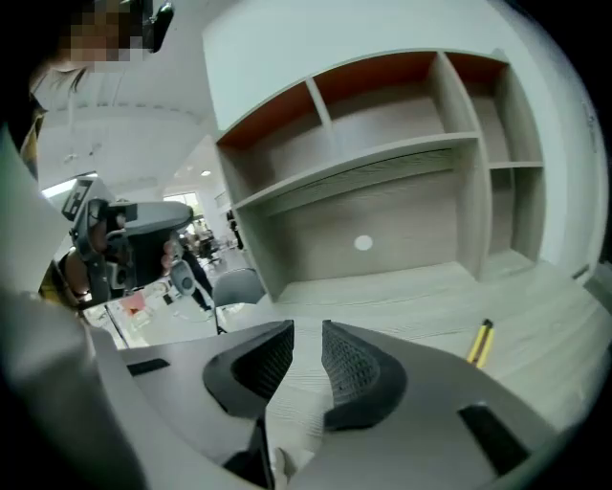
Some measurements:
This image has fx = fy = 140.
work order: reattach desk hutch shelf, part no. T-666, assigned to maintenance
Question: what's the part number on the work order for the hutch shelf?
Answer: T-666

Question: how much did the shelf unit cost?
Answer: i can't tell the price from a photo.

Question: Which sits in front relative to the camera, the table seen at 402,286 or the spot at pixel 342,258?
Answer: table seen at 402,286

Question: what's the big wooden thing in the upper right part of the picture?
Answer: a shelf unit with open compartments

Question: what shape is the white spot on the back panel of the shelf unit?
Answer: round, like an oval

